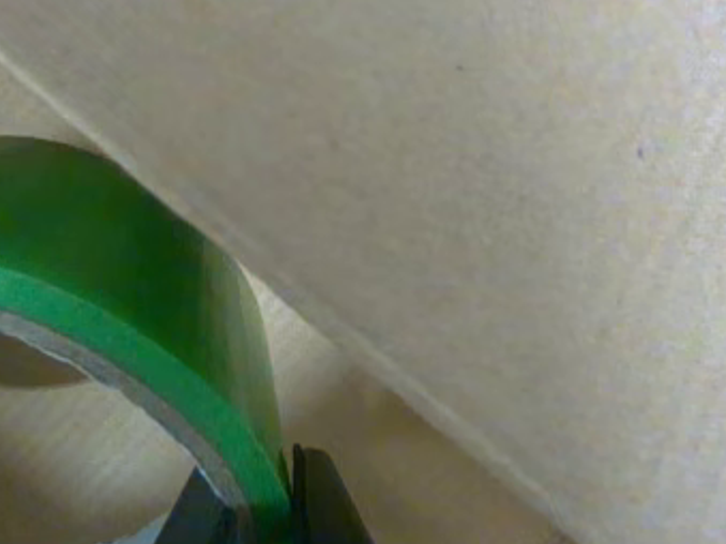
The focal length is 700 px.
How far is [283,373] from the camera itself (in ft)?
0.536

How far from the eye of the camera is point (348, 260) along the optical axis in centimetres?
6.1

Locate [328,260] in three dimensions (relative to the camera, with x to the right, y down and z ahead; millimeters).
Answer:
(-3, -1, 61)

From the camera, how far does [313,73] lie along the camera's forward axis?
6.1cm

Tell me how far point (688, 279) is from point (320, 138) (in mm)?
44

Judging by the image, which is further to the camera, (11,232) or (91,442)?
(91,442)

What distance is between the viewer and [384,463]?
0.570 ft

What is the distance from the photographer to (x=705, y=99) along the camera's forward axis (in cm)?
8.4

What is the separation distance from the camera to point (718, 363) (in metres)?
0.080

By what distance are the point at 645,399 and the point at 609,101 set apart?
0.102 feet

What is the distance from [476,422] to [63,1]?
0.051m

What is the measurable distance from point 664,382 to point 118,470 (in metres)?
0.127

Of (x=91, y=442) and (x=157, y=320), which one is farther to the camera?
(x=91, y=442)

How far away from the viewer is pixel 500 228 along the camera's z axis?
6.9cm

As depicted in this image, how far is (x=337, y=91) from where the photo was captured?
0.062 meters

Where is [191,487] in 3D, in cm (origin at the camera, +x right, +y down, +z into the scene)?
(-2.0, 2.4, 7.9)

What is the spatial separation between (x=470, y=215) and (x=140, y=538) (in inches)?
4.84

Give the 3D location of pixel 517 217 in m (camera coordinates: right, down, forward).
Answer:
(0.015, -0.005, 0.070)

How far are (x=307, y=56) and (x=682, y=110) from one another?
0.149 feet

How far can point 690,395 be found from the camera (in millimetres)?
78
